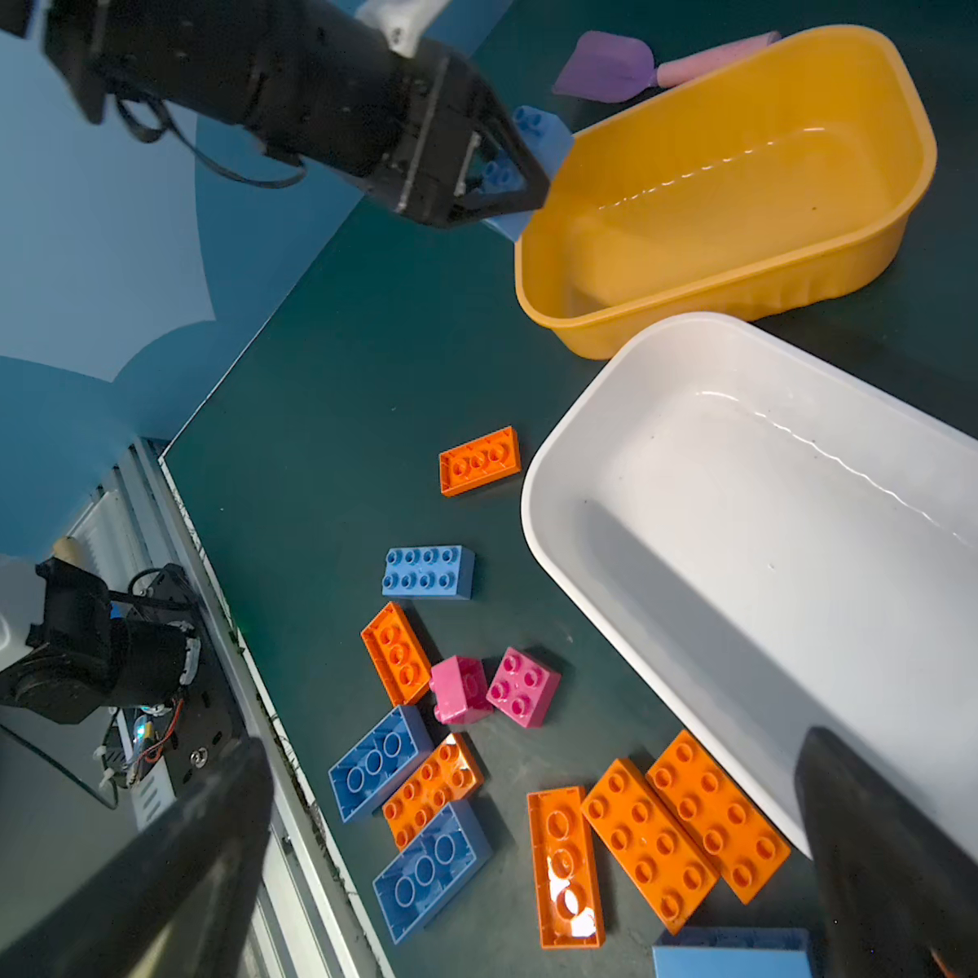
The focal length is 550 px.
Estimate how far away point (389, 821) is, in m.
0.338
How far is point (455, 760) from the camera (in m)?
0.332
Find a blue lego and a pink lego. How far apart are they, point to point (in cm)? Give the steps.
Blue lego: at (445, 853), depth ~ 30.9 cm
Pink lego: at (521, 690), depth ~ 32.2 cm
Gap across the image ~ 9.2 cm
Depth gap = 32.2 - 30.9 = 1.3 cm
Straight-line distance = sqrt(gap across the image**2 + depth gap**2) = sqrt(9.2**2 + 1.3**2) = 9.3 cm
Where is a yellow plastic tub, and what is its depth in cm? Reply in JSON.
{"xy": [733, 198], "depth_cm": 40.2}
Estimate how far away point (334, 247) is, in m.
0.633
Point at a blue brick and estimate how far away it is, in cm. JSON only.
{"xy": [429, 572], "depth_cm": 38.5}
